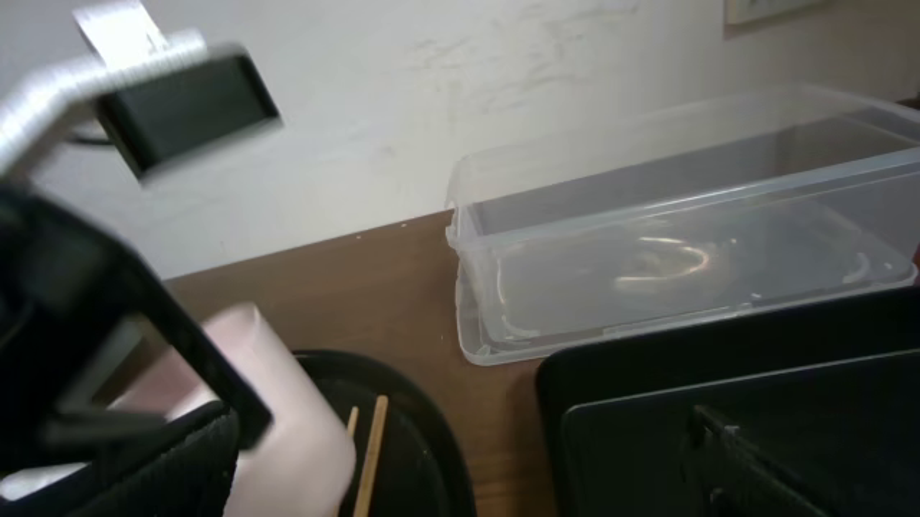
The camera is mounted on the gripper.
**fingertips—the round black tray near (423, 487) distance, in cm?**
Approx. 20.4 cm

